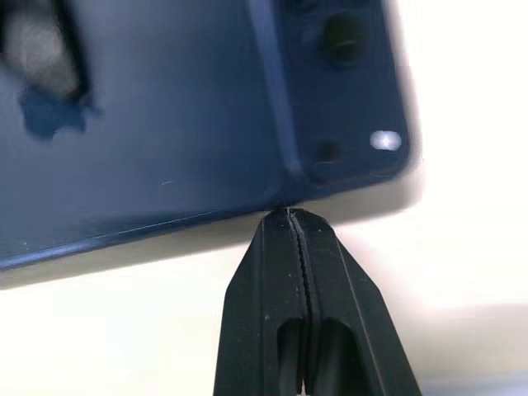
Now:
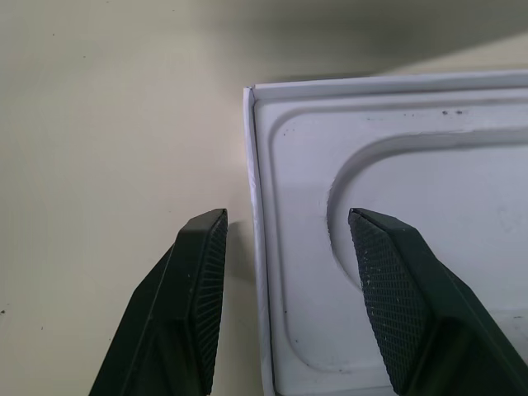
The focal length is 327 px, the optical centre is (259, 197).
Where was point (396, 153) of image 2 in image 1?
out of view
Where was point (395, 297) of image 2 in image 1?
on the gripper
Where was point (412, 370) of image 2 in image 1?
on the gripper
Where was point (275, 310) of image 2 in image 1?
out of view
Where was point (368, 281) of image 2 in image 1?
on the gripper
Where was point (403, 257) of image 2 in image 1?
on the gripper
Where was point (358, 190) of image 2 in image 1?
out of view
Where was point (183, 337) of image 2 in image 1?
on the gripper
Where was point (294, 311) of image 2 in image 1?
out of view
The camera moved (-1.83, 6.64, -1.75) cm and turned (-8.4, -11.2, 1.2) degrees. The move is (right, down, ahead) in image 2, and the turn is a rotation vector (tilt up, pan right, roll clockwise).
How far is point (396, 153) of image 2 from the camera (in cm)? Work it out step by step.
Same point in image 1: out of view, so can't triangulate
Depth ≈ 11.6 cm
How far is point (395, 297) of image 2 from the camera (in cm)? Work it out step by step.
Same point in image 1: it moves with the camera, so can't triangulate
Depth ≈ 7.1 cm
